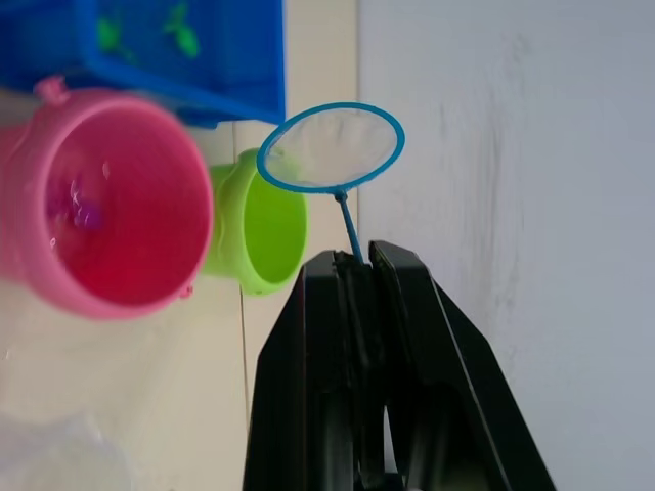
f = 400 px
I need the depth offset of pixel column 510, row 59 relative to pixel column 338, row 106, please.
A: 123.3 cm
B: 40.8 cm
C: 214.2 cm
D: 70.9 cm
B
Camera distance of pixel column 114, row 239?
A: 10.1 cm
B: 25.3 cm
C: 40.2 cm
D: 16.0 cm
B
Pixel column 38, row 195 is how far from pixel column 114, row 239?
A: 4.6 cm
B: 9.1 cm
B
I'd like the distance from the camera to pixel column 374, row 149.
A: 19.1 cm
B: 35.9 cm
A
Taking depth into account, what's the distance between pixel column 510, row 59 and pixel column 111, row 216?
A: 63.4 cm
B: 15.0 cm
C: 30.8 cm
A
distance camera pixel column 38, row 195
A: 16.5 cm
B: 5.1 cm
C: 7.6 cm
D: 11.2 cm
A
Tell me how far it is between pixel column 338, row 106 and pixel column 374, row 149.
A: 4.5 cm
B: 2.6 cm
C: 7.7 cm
A
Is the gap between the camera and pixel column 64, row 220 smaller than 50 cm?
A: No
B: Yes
B
